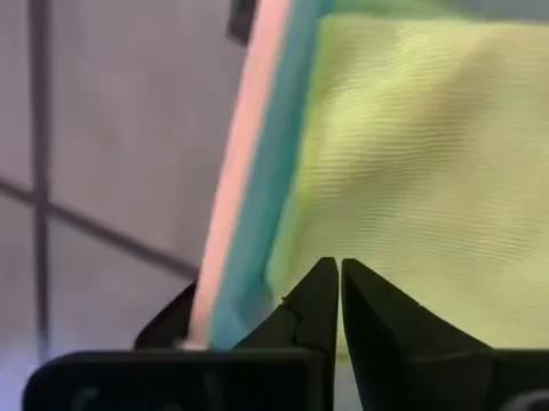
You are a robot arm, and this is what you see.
### quick q: point <305, 162> under 190 millimeters from the cam? (yes/no)
yes

### What distance is point <351, 315> from the camera at?
around 85 millimeters

### Tell which is farther away: point <539, 37> or point <375, 360>.
point <539, 37>

### Less than 37 millimeters from the camera: is that where point <430, 340> is? (yes/no)
no

### Please report the distance between the lens and point <161, 369>.
around 35 millimeters

